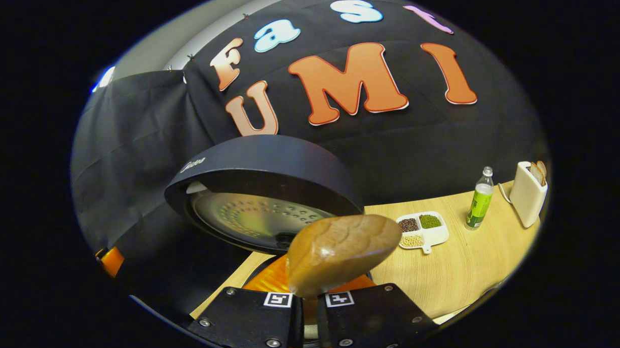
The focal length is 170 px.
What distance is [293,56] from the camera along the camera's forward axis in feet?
1.440

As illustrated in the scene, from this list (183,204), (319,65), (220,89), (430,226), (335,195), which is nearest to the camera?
(335,195)

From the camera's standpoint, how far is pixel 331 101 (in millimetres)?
497

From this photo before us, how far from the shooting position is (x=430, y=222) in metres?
0.371

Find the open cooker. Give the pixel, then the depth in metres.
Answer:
(265,193), 0.080 metres

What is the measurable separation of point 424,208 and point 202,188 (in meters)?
0.617

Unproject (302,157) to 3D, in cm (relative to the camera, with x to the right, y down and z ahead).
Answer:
(-0.4, -1.0, 8.5)

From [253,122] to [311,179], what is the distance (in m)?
0.665

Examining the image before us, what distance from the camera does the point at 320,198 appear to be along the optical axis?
0.083 meters

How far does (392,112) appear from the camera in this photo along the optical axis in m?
0.443

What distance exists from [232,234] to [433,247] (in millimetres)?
464

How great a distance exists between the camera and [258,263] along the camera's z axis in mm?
430

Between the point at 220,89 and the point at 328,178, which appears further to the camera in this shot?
the point at 220,89

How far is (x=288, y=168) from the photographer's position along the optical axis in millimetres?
75

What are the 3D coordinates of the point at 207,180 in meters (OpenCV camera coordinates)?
(-0.058, 0.004, 0.078)

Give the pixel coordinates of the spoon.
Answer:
(343, 252)

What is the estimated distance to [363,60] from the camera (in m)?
0.380

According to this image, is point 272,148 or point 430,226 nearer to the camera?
point 272,148
